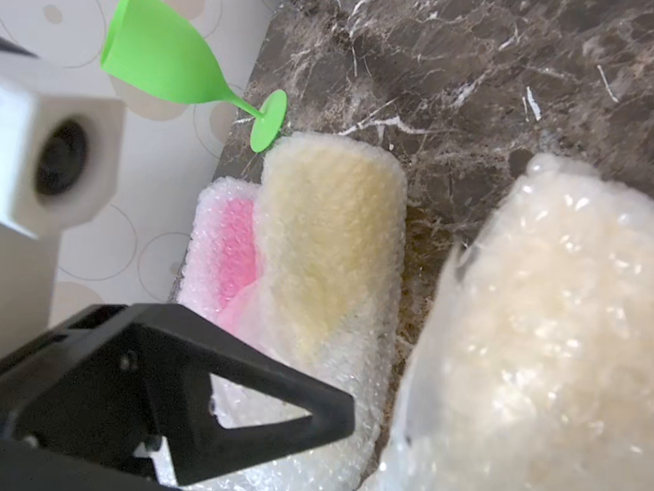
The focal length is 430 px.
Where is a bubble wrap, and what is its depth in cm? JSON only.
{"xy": [329, 208], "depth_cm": 25.6}
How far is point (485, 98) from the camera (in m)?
0.289
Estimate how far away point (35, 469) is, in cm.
9.2
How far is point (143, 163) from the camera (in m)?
0.606
